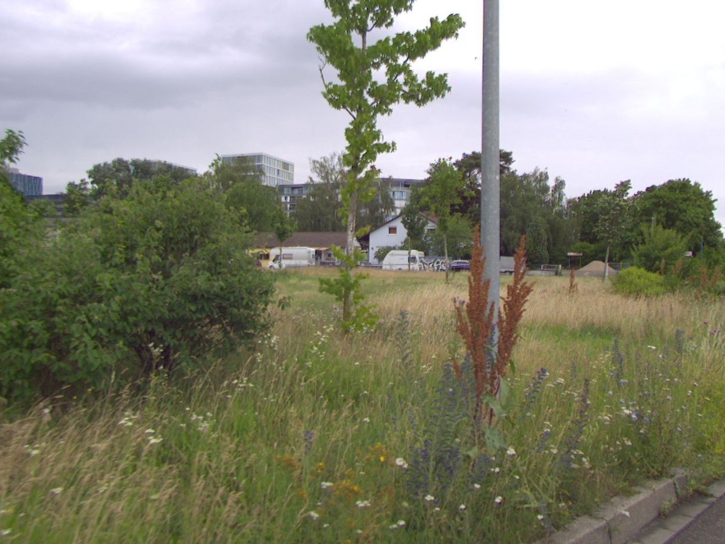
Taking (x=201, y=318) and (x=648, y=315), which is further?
(x=648, y=315)

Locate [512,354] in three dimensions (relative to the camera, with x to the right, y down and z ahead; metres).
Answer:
(1.91, 1.02, 7.57)

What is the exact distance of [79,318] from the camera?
4.10 meters

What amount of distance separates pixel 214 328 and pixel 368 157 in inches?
116

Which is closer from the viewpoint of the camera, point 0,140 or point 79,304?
point 79,304

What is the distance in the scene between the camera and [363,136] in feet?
22.6

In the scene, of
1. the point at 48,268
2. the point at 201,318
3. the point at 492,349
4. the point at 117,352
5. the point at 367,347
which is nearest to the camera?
the point at 48,268

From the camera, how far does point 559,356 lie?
7704 mm

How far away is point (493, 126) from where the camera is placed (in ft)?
15.0

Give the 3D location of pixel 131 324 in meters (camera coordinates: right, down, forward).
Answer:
(-2.16, 0.47, 5.35)

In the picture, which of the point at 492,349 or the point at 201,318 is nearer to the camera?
the point at 201,318

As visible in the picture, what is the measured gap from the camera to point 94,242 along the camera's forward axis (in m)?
4.50

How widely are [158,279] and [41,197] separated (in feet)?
5.34

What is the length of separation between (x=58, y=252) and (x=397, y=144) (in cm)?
431

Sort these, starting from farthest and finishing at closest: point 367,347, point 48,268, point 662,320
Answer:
1. point 662,320
2. point 367,347
3. point 48,268

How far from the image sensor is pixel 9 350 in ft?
12.4

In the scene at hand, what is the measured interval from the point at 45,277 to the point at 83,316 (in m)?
0.37

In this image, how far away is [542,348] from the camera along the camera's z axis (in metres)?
8.18

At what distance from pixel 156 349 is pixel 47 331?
59.5 inches

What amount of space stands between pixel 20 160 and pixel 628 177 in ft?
107

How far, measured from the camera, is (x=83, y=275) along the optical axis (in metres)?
4.22

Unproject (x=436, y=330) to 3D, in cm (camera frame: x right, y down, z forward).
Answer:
(85, 65, 674)

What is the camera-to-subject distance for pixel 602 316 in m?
11.5
